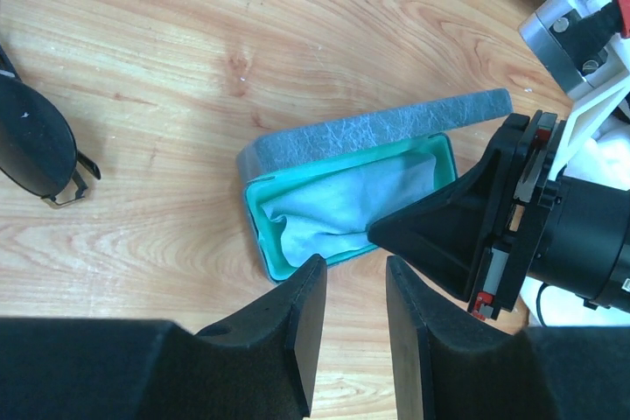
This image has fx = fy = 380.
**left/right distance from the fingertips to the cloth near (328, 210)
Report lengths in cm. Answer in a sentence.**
Laterally, the cloth near (328, 210) lies away from the gripper tips by 2.0 centimetres left.

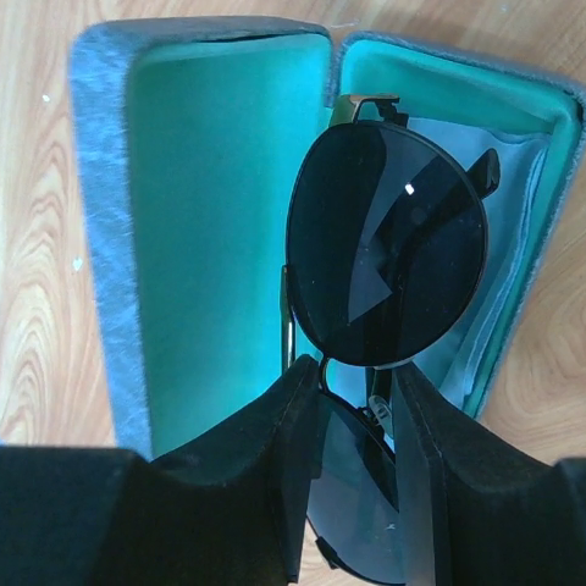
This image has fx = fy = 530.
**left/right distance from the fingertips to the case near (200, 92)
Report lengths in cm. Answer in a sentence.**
Laterally, the case near (200, 92) lies away from the gripper tips by 3.1 centimetres left.

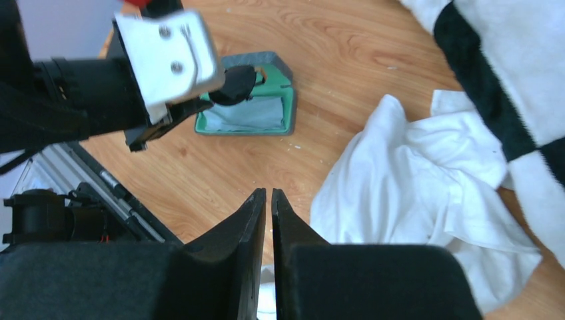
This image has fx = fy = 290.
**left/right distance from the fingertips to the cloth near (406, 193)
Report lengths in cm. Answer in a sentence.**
Laterally, the cloth near (406, 193) lies away from the gripper tips by 13.0 centimetres right.

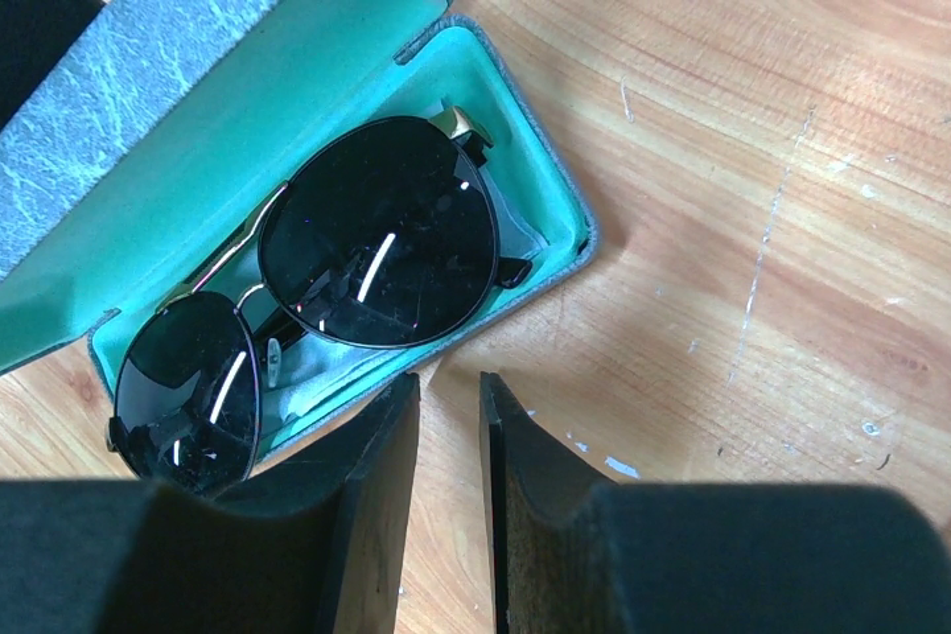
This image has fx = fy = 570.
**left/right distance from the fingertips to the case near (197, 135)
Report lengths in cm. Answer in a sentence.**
Laterally, the case near (197, 135) lies away from the gripper tips by 4.5 centimetres left.

